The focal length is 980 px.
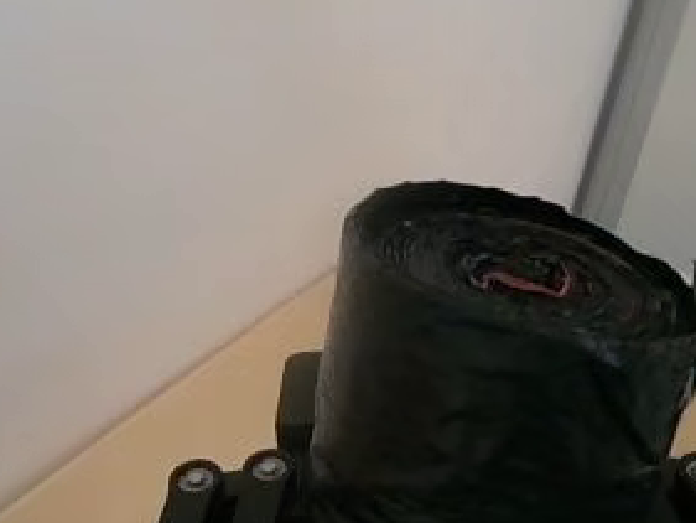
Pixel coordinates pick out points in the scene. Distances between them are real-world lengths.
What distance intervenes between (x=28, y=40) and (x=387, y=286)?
0.641 feet

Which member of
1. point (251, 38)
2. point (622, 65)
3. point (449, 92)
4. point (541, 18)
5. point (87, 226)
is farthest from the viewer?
point (622, 65)

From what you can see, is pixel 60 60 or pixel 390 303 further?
pixel 60 60

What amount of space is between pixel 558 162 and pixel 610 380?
0.703m

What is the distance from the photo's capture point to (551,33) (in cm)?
65.7

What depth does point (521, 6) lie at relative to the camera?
23.39 inches

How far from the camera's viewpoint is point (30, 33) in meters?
0.278

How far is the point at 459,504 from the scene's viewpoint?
0.401 ft

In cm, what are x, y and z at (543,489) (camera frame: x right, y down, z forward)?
(2.5, 2.9, 12.0)

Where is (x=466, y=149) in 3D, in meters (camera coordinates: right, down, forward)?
(0.075, -0.069, 0.608)

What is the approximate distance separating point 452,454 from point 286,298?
1.186 feet

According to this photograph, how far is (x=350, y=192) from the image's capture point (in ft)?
1.606

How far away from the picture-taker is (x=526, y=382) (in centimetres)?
11.4

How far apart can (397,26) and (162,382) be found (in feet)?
0.649

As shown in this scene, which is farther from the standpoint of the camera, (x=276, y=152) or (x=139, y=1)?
(x=276, y=152)

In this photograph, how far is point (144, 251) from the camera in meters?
0.364

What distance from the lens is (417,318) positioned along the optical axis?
11.7cm

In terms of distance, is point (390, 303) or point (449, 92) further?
point (449, 92)

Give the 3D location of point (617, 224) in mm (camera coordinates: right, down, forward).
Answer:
(245, -34, 872)

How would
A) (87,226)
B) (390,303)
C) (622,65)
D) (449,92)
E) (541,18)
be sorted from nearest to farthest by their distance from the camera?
(390,303) → (87,226) → (449,92) → (541,18) → (622,65)

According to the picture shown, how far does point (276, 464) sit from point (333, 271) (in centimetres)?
35.7

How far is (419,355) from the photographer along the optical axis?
0.118m

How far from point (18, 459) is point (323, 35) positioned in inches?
8.08
